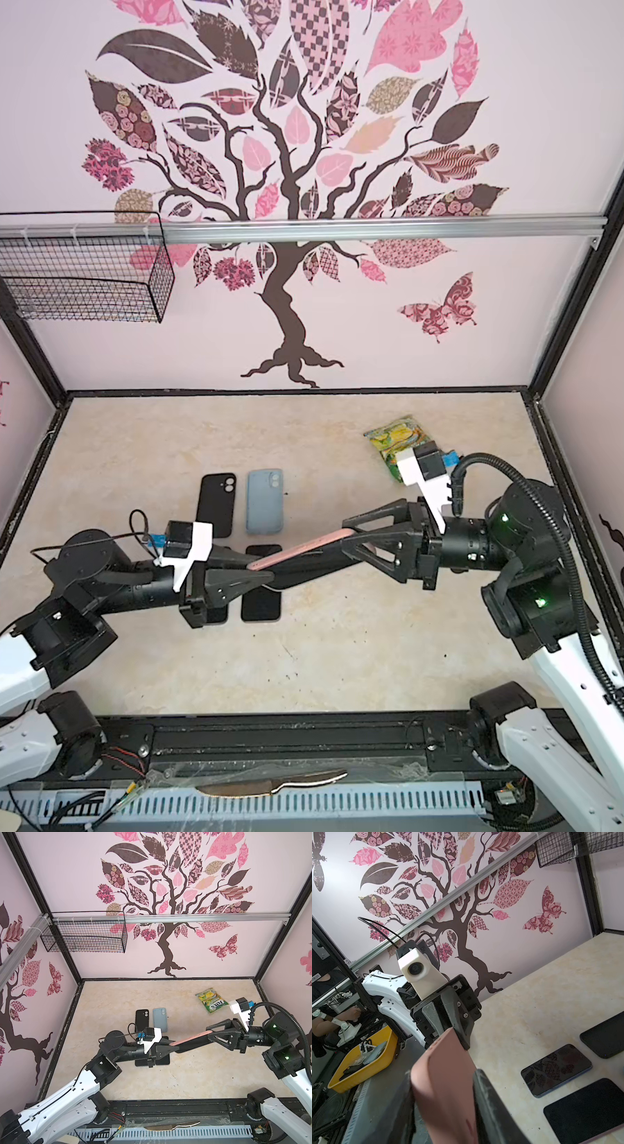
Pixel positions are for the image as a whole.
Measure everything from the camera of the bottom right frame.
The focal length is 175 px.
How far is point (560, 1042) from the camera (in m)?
0.465
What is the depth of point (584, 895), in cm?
73.0
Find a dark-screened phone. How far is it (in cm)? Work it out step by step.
Position in the image: (556, 1069)
Endpoints: (527, 1085), (582, 1054)
Apparent size = sqrt((582 - 527)^2 + (1085 - 1054)^2) = 63 px
Actual size: about 14.6 cm
Depth = focal length * actual size / apparent size = 175 * 14.6 / 63 = 40.6 cm
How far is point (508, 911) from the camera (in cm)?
74.3
